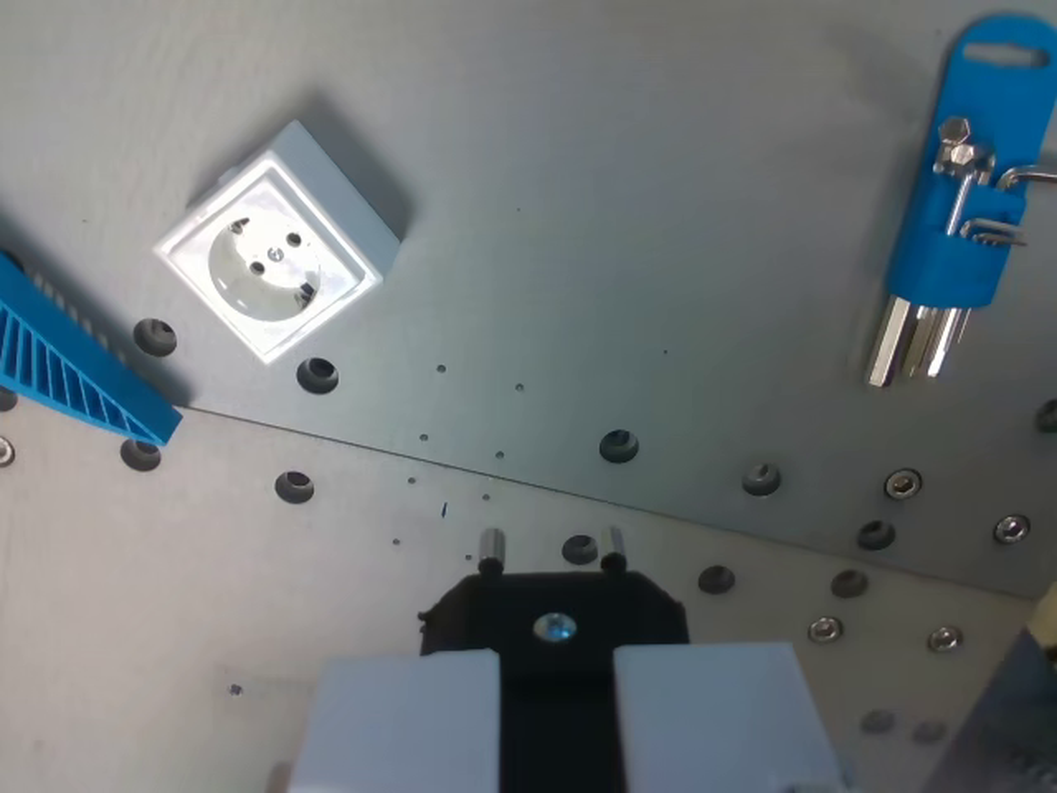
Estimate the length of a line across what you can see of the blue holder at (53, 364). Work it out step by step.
Real span ≈ 3.4 cm
Opposite edges: (35, 401), (91, 338)
Span in pixels = √((91 - 35)² + (401 - 338)²) = 84 px
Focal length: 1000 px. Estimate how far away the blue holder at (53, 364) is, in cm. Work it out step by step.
Depth = focal length × real span / span in pixels = 1000 × 3.4 / 84 = 40.5 cm
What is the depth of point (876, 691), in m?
0.542
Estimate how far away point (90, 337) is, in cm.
42.9
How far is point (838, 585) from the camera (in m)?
0.508
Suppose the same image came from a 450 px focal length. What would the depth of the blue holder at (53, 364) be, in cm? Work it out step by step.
Depth = focal length × real span / span in pixels = 450 × 3.4 / 84 = 18.2 cm
